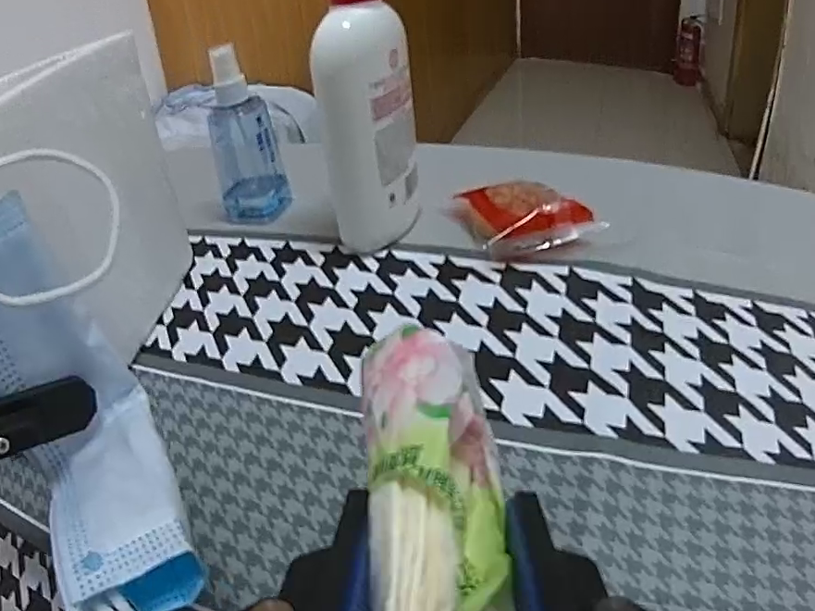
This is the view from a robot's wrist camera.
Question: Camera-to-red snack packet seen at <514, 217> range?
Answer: Somewhere near 12.4 inches.

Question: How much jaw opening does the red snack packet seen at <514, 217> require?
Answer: I'd say 2.8 inches.

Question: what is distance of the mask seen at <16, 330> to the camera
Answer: Roughly 5.3 inches from the viewpoint.

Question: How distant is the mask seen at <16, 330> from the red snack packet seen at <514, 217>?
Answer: approx 10.2 inches

